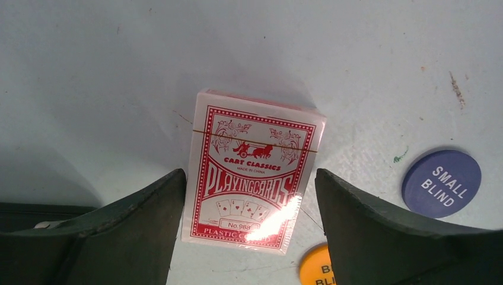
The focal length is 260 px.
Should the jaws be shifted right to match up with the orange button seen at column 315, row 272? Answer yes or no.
Yes
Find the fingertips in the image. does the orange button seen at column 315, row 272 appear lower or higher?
The orange button seen at column 315, row 272 is lower in the image.
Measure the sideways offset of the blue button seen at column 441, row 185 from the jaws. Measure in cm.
From here, 12.1 cm to the right.
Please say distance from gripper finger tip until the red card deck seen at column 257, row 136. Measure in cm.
3.0 cm from the fingertips.
